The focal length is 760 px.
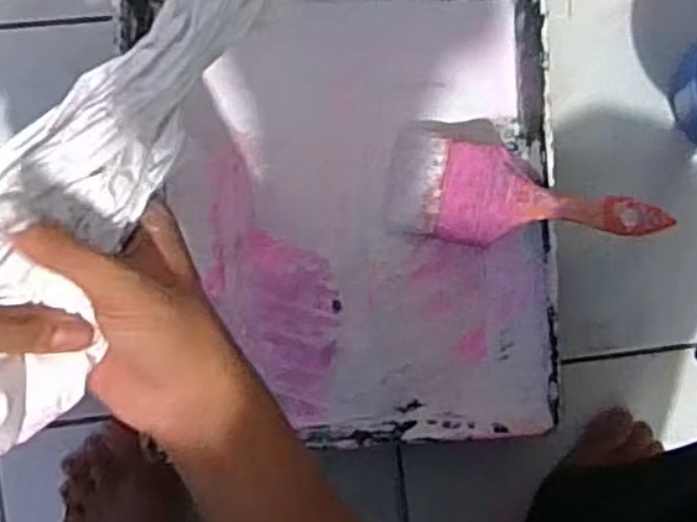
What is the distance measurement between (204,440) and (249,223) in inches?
8.91

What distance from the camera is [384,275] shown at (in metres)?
0.574

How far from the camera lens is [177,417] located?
382 mm

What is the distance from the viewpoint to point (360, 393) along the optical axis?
0.577 metres

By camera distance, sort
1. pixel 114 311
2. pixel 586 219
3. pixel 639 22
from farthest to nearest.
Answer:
pixel 639 22, pixel 586 219, pixel 114 311

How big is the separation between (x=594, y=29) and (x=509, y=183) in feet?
0.515

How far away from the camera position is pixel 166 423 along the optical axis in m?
0.385

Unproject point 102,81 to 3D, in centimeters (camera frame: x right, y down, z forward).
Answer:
(-10.6, -8.2, 36.7)

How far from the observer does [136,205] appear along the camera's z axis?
383 millimetres

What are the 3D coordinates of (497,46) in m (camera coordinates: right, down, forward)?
(0.113, -0.164, 0.559)

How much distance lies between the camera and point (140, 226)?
0.389m

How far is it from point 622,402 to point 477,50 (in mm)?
313

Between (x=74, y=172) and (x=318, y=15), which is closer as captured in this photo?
(x=74, y=172)

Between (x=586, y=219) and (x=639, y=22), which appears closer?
(x=586, y=219)

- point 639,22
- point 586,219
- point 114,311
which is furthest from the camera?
point 639,22

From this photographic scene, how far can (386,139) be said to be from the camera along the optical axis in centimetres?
57.1

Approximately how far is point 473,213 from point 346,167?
107mm

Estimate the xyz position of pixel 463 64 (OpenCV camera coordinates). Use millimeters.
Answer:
(88, -150, 565)

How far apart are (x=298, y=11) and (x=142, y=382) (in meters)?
0.303

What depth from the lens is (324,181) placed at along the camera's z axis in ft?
1.899

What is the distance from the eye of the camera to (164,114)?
38.3 cm

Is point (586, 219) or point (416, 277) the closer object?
point (586, 219)

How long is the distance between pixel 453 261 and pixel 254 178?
15.8cm
